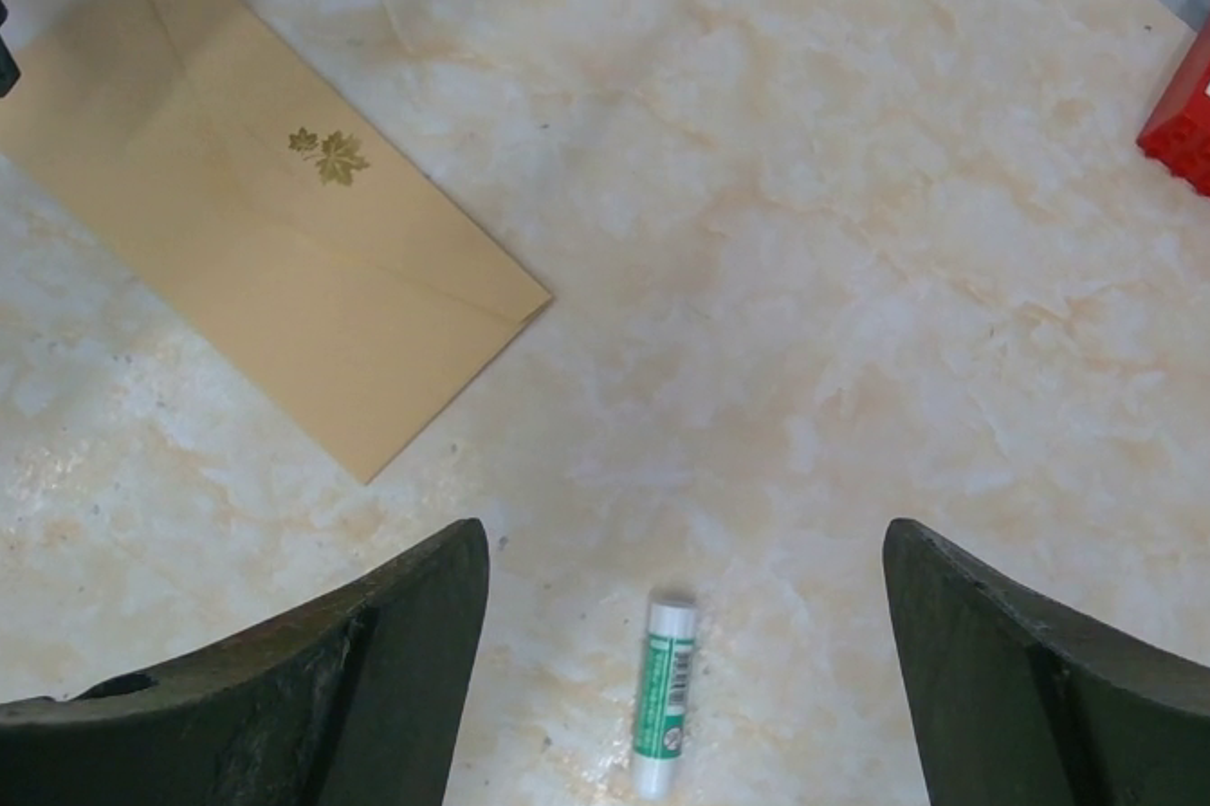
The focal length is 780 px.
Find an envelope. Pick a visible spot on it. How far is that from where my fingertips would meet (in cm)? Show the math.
Where the fingertips would meet: pixel (686, 538), depth ≈ 14.9 cm
Envelope: pixel (174, 123), depth ≈ 31.9 cm
Ahead = object depth - fingertip depth = 31.9 - 14.9 = 17.0 cm
Right of the fingertips ≈ -21.7 cm
Down from the fingertips ≈ -14.8 cm
Total distance = √(ahead² + right² + down²) = √(17.0² + (-21.7)² + (-14.8)²) = 31.3 cm
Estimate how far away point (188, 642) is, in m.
0.304
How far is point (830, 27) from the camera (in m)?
0.362
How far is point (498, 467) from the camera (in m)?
0.326
